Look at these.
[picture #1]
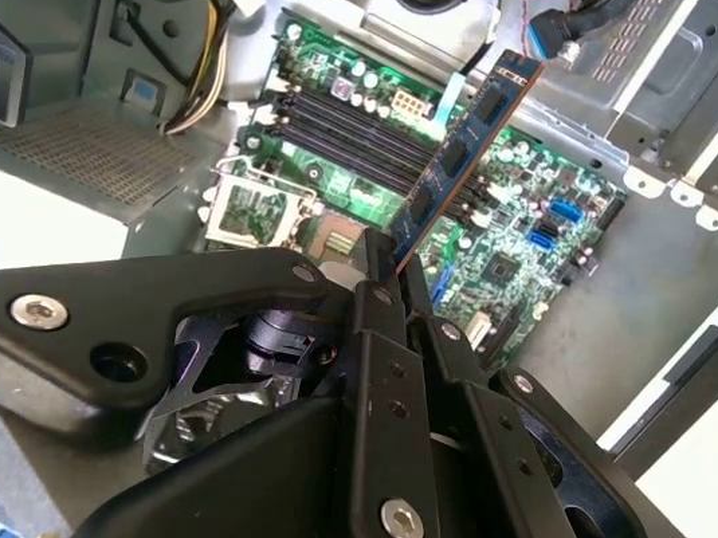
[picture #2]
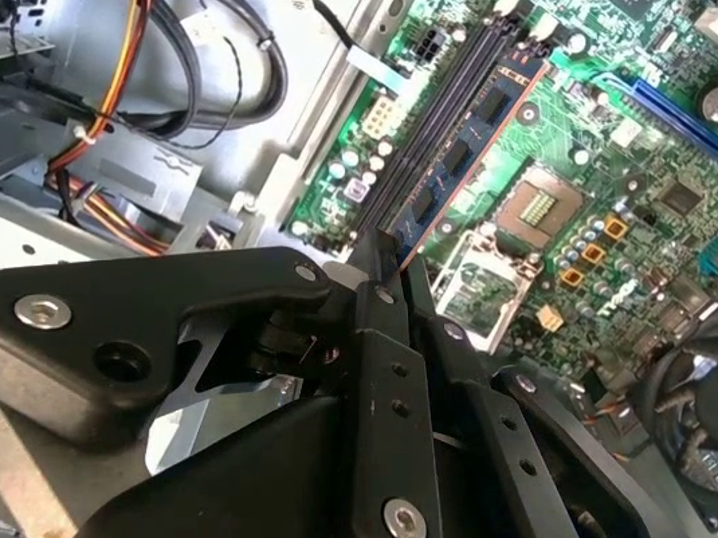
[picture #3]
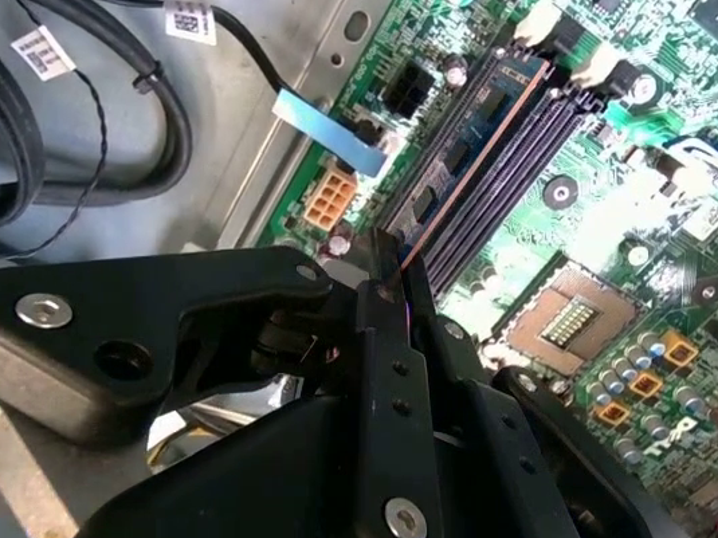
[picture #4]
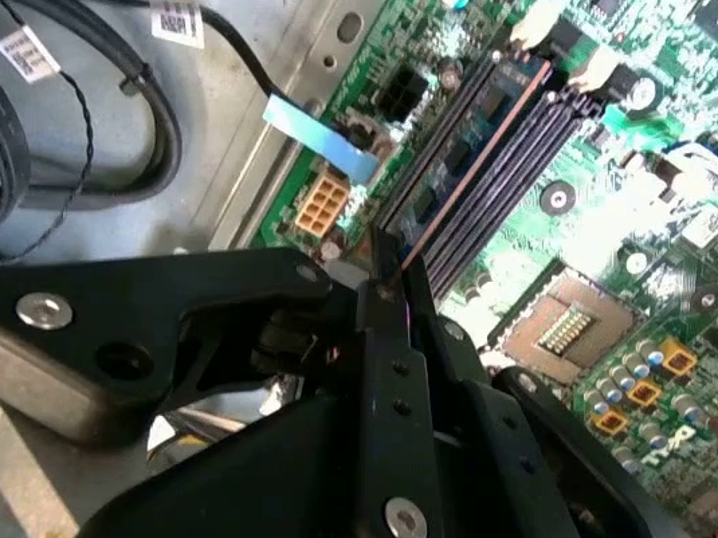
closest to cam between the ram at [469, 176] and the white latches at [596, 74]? the white latches
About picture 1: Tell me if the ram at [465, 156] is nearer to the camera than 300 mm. yes
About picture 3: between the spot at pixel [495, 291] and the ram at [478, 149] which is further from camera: the spot at pixel [495, 291]
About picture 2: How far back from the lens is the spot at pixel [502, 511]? approx. 72 mm
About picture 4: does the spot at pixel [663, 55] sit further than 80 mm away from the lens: yes
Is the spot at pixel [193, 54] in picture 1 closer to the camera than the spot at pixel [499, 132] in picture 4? no
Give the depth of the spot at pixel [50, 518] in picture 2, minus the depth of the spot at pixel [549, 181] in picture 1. -287 mm
